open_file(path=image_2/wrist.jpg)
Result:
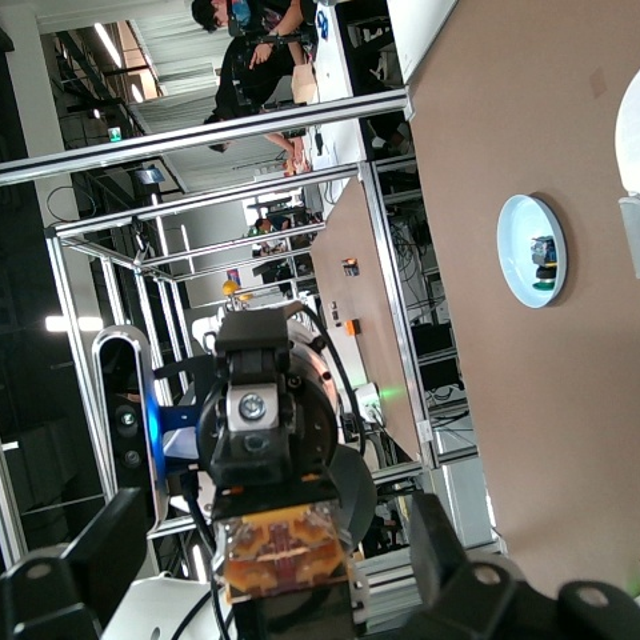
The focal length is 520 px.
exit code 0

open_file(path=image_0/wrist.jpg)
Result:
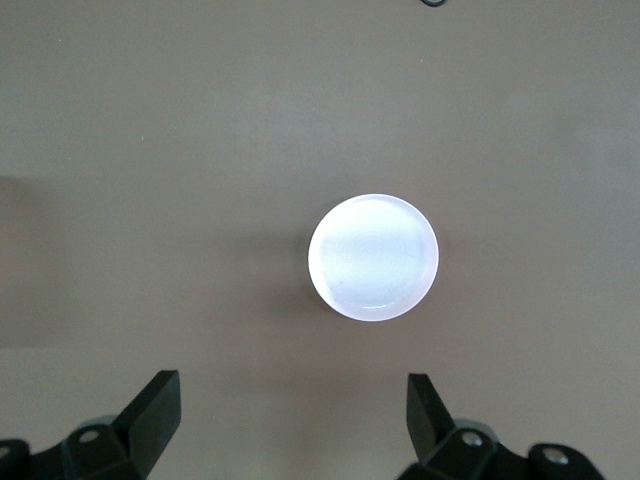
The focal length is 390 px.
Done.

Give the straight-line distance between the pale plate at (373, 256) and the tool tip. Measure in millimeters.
About 414 millimeters

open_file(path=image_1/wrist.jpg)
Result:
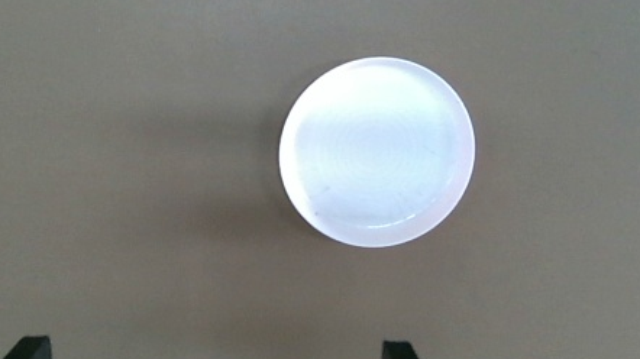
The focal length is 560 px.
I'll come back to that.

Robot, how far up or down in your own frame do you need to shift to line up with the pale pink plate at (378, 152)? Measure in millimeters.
12 millimeters up

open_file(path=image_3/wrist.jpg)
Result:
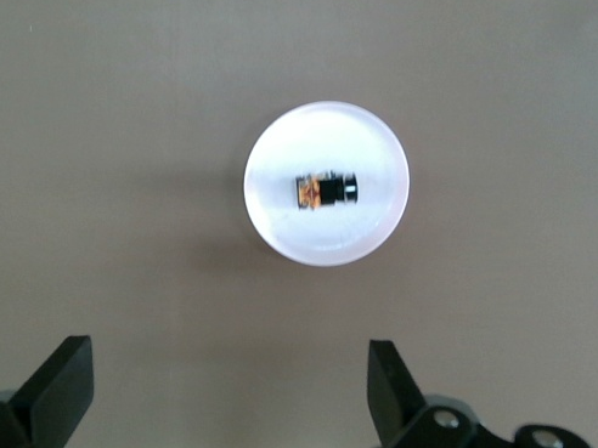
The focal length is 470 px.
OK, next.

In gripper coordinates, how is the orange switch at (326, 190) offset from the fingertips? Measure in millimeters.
80 millimeters to the right, 8 millimeters up, 353 millimeters forward

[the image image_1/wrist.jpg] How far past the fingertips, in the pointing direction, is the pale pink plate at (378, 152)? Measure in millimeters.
About 387 millimeters

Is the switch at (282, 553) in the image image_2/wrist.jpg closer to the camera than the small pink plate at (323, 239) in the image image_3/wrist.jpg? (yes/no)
Yes

